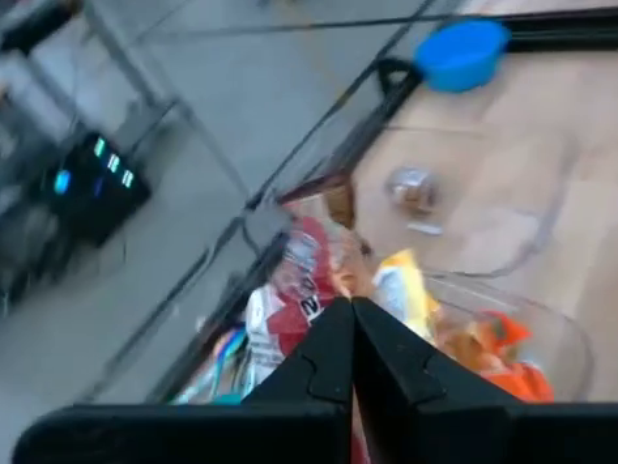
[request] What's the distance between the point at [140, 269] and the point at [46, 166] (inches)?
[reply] 28.2
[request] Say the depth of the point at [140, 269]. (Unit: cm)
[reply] 206.7
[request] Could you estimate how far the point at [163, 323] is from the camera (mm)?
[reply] 1773
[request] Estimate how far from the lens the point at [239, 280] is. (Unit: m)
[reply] 0.498
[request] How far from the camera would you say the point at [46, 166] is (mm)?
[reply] 2113
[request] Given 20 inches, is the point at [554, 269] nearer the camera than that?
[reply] yes
